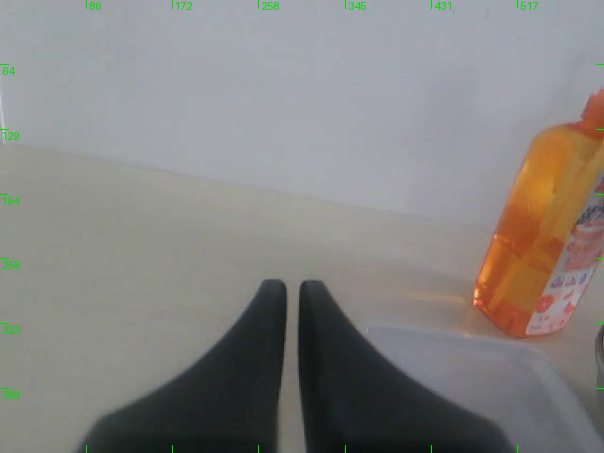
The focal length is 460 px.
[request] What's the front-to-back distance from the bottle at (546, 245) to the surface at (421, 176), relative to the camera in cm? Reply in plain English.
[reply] Just about 27.2 centimetres.
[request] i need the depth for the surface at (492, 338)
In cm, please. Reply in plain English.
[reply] I'd estimate 44.7 centimetres.
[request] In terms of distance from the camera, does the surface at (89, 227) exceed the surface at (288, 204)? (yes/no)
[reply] No
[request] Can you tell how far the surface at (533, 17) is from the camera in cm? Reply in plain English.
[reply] Depth: 57.1 centimetres.
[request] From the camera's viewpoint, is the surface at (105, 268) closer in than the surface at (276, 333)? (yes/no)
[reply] No
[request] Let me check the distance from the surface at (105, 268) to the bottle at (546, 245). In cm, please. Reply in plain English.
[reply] approx 41.6 centimetres
